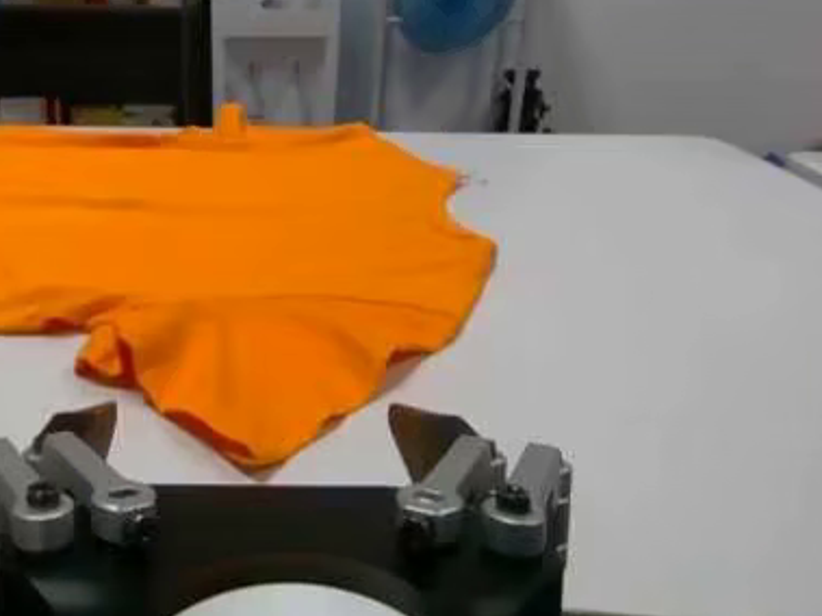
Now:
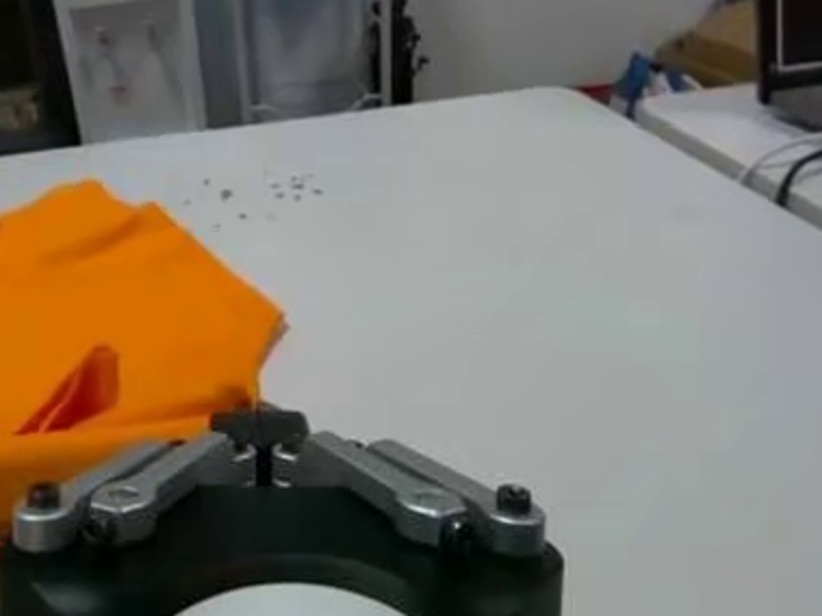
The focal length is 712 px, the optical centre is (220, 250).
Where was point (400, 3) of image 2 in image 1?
[533, 74]
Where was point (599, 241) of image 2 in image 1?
[746, 243]
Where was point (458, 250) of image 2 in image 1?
[615, 234]
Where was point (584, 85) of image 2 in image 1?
hidden
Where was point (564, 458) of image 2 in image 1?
[715, 365]
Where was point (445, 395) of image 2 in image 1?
[609, 318]
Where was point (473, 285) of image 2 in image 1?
[630, 257]
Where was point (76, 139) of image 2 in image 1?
hidden
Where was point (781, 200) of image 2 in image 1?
out of view
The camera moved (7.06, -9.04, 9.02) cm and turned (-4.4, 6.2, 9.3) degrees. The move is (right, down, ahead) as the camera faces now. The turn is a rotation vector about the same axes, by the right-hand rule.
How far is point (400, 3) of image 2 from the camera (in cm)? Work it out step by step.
Same point in image 1: (533, 74)
Lens distortion: small
With the camera's turn undone = (533, 74) rotated by (4.4, -6.2, -9.3) degrees = (416, -19)
Shift in y = -19 − 3 = -22 px
Pixels from centre = -19 − 250 = -269 px
Depth = (focal length × move down − pixels from centre × move ahead) / shift = (712 × (-9.04) − (-269) × 9.02) / (-22) = (-6436.48 − (-2426.38)) / (-22) = -4010.1 / (-22) = 182.3 cm
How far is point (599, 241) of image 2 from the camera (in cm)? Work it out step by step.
Same point in image 1: (746, 243)
Lens distortion: small
With the camera's turn undone = (746, 243) rotated by (4.4, -6.2, -9.3) degrees = (627, 117)
Shift in y = 117 − 241 = -124 px
Pixels from centre = 117 − 250 = -133 px
Depth = (focal length × move down − pixels from centre × move ahead) / shift = (712 × (-9.04) − (-133) × 9.02) / (-124) = (-6436.48 − (-1199.66)) / (-124) = -5236.82 / (-124) = 42.2 cm
